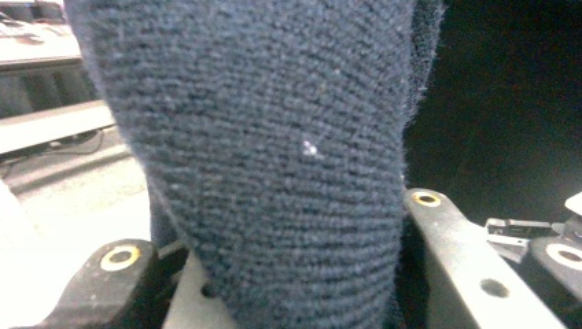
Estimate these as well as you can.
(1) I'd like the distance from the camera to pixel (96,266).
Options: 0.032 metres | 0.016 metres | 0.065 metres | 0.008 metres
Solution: 0.065 metres
